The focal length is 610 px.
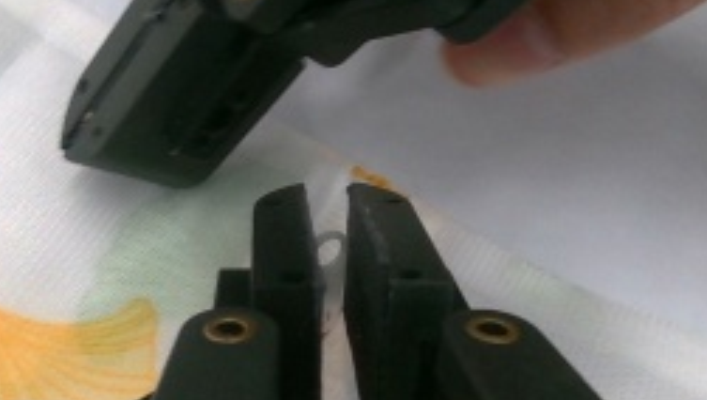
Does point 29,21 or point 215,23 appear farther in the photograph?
point 29,21

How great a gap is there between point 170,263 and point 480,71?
0.207 feet

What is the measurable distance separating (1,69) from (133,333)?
0.06 m

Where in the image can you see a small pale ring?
[330,252]

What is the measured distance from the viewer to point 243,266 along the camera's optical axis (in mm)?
113

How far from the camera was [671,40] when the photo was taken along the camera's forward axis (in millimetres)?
172

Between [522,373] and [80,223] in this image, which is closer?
[522,373]

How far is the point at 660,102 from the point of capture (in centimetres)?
16.2

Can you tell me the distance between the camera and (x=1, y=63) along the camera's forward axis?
11.8cm

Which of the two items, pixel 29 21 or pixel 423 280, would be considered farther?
pixel 29 21

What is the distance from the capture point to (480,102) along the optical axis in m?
0.15

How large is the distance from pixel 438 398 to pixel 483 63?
57 mm

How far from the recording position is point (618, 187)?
0.15 m

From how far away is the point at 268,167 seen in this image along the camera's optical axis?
124 millimetres

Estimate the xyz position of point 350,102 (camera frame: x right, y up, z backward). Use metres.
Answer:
(-0.001, 0.021, -0.137)

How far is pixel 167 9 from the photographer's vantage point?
0.293 feet

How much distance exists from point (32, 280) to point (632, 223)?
0.12m

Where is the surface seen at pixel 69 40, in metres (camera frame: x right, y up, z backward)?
(-0.060, 0.033, -0.125)
